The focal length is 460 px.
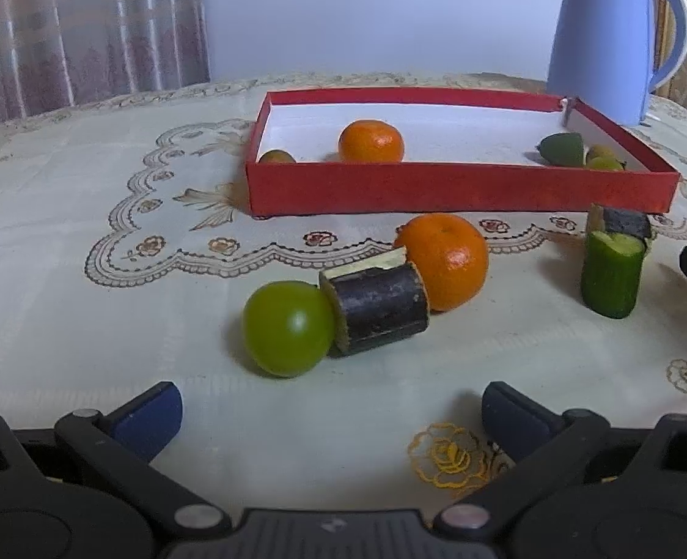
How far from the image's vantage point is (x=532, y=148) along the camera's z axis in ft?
1.200

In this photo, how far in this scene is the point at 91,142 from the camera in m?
0.397

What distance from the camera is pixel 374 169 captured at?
246 millimetres

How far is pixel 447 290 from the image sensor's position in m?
0.181

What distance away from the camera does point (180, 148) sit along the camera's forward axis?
366 mm

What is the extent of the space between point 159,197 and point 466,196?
0.651 feet

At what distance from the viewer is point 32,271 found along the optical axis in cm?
21.7

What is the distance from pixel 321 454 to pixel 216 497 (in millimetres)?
36

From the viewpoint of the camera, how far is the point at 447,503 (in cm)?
12.1

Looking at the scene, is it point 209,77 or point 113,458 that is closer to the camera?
point 113,458

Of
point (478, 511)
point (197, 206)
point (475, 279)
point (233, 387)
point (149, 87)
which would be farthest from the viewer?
point (149, 87)

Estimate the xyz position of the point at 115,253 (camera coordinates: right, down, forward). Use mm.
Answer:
(-127, -14, 232)

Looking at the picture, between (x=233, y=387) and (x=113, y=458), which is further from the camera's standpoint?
(x=233, y=387)

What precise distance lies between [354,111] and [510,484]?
379 millimetres

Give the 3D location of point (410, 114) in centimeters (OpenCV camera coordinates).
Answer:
(6.2, -15.2, 40.0)

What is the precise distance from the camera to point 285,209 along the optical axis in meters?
0.259

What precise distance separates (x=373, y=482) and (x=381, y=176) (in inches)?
6.70

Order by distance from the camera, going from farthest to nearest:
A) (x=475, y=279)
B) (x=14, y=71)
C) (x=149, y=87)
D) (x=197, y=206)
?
(x=149, y=87)
(x=14, y=71)
(x=197, y=206)
(x=475, y=279)

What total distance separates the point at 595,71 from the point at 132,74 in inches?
41.46

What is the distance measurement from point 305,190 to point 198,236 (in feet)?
0.214

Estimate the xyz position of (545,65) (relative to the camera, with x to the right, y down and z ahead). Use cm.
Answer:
(53.1, -55.7, 101.4)

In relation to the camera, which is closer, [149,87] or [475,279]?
[475,279]

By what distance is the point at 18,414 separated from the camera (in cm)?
13.8
